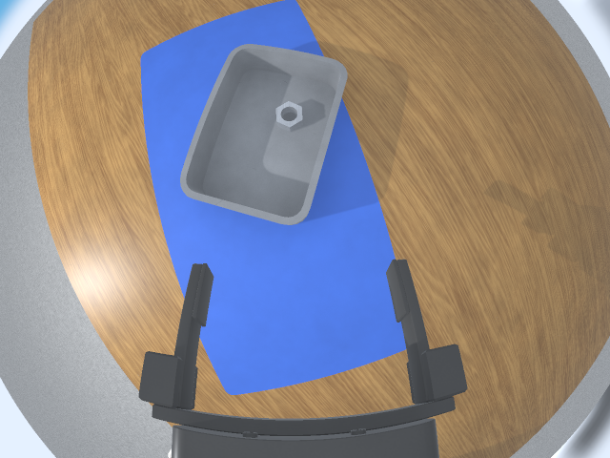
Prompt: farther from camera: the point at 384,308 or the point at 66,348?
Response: point at 66,348

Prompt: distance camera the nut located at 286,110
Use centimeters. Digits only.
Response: 23.7

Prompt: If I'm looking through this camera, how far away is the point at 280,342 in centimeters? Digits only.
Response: 25.0

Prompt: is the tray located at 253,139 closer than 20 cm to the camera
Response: No.

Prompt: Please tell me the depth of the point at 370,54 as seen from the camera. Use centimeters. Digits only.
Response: 24.7

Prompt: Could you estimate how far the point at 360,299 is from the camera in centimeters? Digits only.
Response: 25.0

